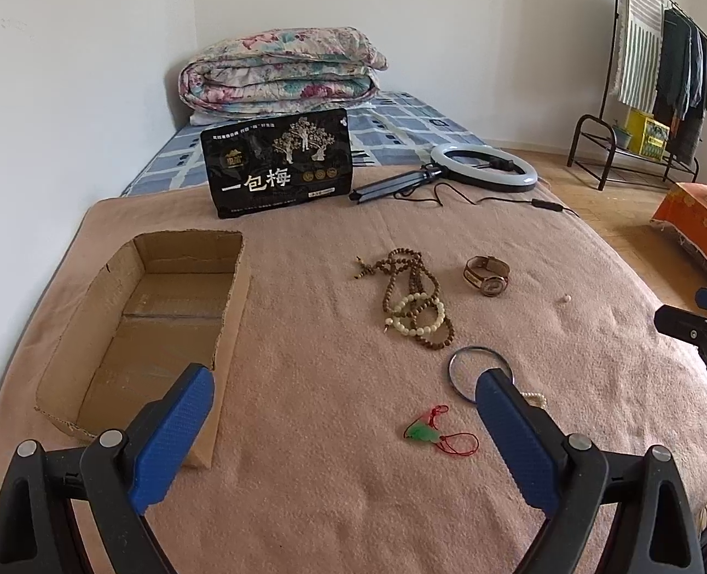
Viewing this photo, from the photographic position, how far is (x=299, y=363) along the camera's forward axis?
316 millimetres

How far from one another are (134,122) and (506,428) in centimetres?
100.6

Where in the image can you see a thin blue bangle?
(466, 368)

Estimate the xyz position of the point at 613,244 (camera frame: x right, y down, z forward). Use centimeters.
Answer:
(108.9, -16.4, 109.3)

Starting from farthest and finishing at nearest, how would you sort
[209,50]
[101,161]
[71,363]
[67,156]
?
[209,50], [101,161], [67,156], [71,363]

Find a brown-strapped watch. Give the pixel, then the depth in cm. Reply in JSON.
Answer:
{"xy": [486, 276], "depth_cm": 41.5}

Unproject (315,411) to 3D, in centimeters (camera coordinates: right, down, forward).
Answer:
(-3.2, 10.9, 27.9)

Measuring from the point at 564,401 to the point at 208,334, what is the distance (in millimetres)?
376

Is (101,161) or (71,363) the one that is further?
(101,161)

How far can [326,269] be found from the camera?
1.386 ft

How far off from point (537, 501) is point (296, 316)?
31.7 cm

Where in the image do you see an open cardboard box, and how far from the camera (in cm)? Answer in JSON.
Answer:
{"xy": [149, 329], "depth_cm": 32.7}

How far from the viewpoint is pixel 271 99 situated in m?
1.024

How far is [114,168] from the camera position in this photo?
612mm

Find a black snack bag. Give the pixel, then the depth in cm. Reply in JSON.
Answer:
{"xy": [280, 168], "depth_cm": 50.5}

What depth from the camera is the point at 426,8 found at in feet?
4.013

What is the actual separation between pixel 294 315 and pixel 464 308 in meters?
0.192

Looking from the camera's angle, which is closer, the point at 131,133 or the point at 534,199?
the point at 534,199

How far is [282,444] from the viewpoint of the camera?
0.834ft

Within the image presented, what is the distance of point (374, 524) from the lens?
207mm

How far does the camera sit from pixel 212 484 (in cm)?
22.2

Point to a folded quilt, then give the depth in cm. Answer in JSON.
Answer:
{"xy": [280, 70], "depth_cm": 97.2}
